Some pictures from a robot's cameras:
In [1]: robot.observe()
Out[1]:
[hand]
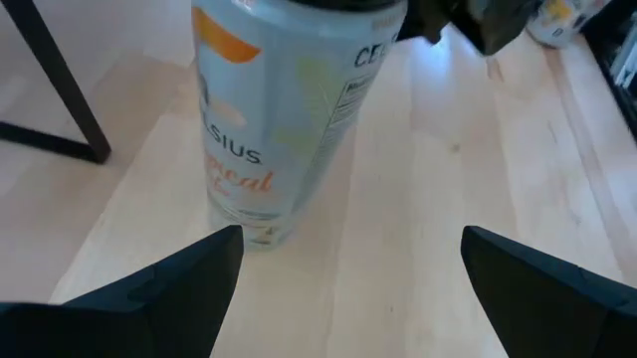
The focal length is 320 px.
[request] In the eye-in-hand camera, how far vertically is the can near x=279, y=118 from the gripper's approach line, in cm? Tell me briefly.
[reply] A correction of 4 centimeters up.
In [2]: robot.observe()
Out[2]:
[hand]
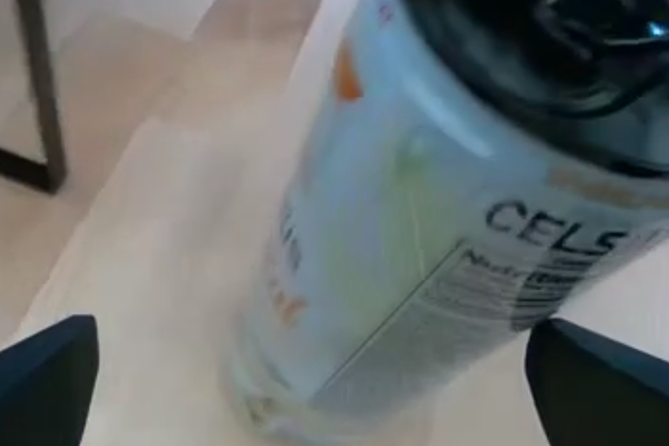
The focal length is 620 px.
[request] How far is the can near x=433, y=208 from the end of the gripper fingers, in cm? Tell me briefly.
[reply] It's 3 centimeters.
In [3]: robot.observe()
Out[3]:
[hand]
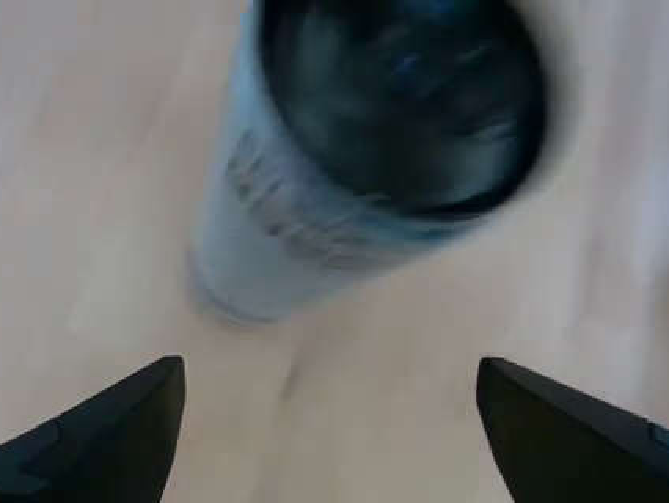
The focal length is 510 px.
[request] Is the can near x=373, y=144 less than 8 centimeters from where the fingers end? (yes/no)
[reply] Yes
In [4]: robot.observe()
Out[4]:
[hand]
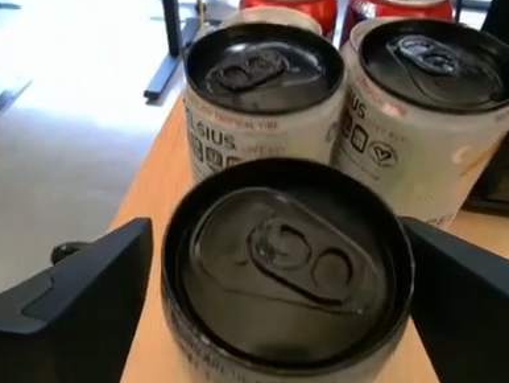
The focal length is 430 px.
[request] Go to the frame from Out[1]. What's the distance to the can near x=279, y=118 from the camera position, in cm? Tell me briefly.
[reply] 9 centimeters from the camera.
